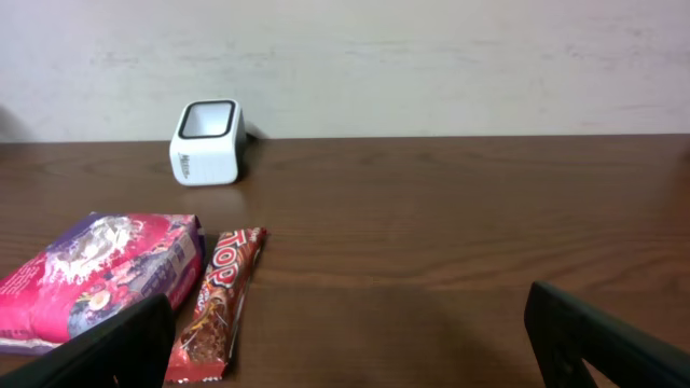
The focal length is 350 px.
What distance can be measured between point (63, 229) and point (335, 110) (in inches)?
15.87

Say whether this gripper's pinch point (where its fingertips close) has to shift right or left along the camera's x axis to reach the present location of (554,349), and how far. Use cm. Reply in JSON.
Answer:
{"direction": "right", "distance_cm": 5.2}

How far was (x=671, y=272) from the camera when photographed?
1.037 feet

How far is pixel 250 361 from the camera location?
26.0cm

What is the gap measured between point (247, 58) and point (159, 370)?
53.0 centimetres

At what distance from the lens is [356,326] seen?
0.283m

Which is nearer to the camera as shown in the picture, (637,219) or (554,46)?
(637,219)

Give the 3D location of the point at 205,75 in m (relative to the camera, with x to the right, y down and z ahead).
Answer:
(-0.220, -0.188, 0.561)

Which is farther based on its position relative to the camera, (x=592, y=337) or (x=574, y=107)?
(x=574, y=107)

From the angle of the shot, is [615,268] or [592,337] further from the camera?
[615,268]

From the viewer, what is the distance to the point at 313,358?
0.851 feet

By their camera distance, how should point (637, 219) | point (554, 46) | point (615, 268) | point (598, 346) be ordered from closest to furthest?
point (598, 346)
point (615, 268)
point (637, 219)
point (554, 46)

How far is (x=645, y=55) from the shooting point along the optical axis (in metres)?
0.501

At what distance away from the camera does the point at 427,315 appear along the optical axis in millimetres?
288

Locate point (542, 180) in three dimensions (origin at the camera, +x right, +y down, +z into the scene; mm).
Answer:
(266, -16, 460)

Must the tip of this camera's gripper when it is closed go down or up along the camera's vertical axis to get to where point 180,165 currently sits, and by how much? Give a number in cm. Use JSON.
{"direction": "up", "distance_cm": 7.1}

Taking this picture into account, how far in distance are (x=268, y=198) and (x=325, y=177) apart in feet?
0.286

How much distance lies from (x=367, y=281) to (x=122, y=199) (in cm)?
35.4

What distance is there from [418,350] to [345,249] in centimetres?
12.9

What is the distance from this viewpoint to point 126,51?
21.61 inches

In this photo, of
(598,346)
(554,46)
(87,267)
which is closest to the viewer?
(598,346)

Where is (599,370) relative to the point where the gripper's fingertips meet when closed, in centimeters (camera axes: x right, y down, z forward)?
(5.2, 0.1, -2.5)

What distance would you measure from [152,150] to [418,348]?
0.537 m

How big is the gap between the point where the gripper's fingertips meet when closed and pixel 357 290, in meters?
0.226

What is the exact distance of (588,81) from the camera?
1.724 ft

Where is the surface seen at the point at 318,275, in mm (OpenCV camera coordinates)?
(-22, 78, 331)

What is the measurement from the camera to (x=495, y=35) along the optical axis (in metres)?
0.500
